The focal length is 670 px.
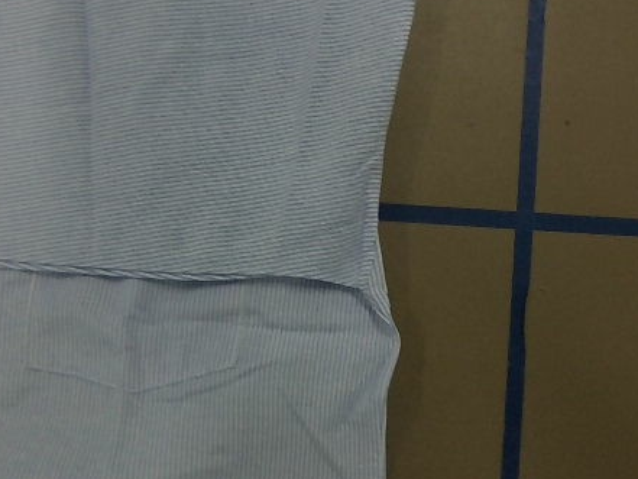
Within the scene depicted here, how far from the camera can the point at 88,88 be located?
14.36 inches

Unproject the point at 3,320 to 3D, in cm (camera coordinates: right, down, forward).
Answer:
(-16.4, 4.2, 36.0)

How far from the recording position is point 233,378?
1.162 feet

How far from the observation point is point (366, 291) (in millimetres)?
351

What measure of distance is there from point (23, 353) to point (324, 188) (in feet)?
0.585

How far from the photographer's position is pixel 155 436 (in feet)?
1.159

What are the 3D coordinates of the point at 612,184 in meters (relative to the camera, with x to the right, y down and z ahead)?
(0.163, -0.031, 0.363)

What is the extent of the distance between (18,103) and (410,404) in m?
0.264

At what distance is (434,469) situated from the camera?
0.360 m

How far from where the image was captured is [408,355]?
362mm

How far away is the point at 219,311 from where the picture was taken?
35.6cm

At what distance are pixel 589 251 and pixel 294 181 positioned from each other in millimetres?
167

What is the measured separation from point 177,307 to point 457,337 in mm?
151

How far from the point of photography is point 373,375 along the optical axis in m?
0.353

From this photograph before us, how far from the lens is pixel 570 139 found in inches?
14.33

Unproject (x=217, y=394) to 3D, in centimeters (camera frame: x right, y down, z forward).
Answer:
(-5.2, 8.0, 35.4)

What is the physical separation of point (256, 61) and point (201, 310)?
13.7 centimetres

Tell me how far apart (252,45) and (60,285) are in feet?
0.534
